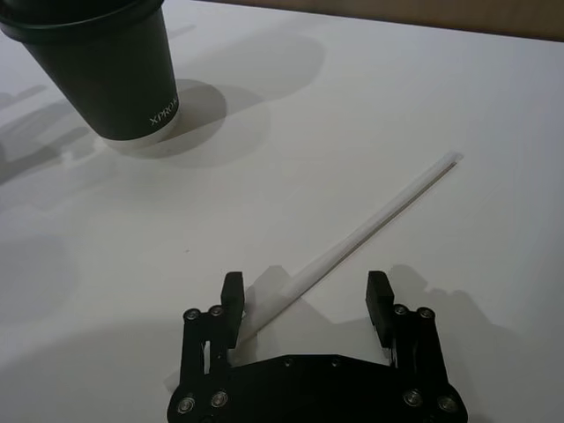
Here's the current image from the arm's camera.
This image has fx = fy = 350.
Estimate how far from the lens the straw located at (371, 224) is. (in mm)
Around 205 mm.
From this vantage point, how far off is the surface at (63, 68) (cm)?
Depth: 18.5 cm.
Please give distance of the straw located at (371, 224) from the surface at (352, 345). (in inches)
Just about 2.8 in.
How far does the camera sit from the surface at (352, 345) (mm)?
Close to 165 mm.
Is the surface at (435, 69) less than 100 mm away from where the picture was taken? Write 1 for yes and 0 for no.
0
